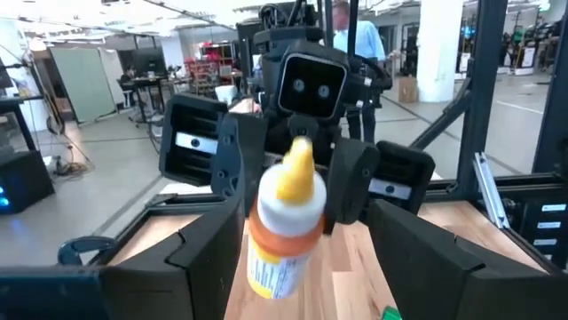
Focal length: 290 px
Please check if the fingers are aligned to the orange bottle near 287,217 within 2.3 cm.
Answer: Yes.
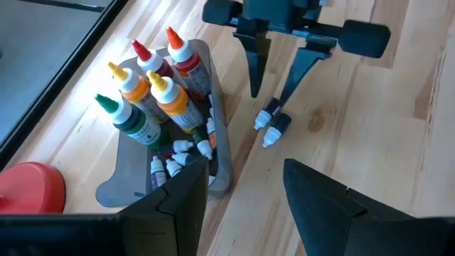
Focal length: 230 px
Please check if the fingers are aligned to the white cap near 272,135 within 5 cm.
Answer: No.
